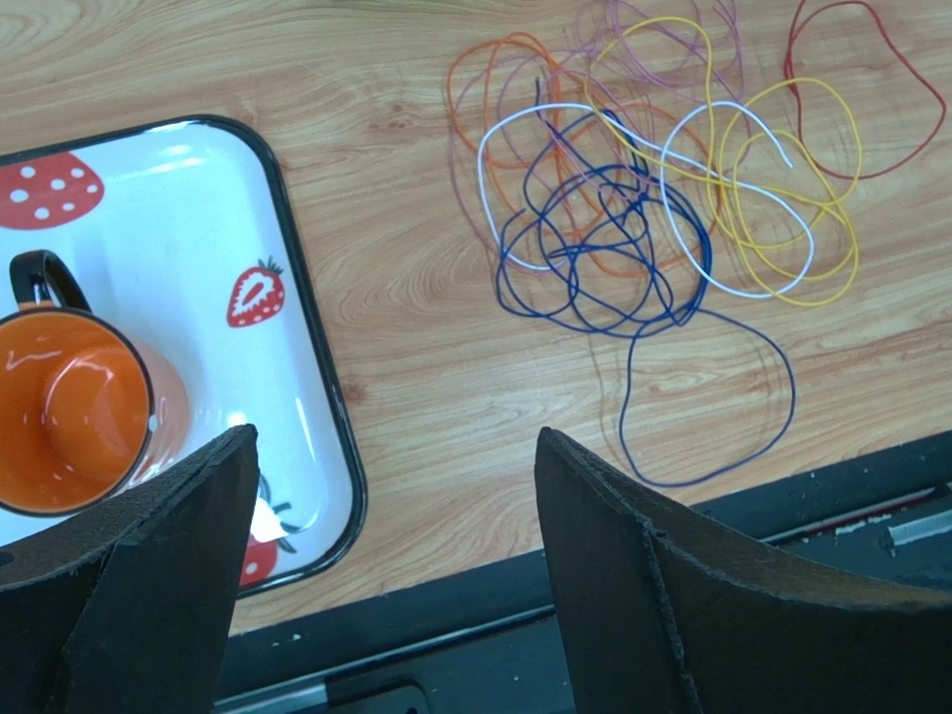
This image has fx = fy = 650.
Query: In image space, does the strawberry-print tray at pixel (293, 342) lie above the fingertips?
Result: Yes.
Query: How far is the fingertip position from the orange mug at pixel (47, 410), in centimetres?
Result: 26.9 cm.
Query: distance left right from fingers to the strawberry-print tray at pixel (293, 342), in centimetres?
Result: 6.2 cm left.
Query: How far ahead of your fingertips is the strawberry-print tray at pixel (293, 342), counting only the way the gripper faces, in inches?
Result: 6.4 in.
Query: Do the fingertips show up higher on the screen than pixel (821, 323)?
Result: No.
